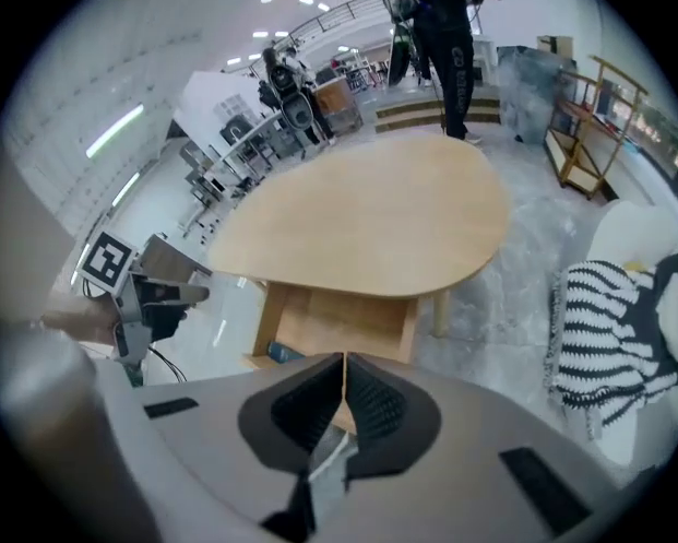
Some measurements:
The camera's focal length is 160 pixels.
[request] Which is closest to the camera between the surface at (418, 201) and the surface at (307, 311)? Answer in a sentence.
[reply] The surface at (418, 201) is closer.
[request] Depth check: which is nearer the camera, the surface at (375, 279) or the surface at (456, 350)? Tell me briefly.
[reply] The surface at (375, 279), I think.
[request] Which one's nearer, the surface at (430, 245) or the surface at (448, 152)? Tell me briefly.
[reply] Should be the surface at (430, 245).
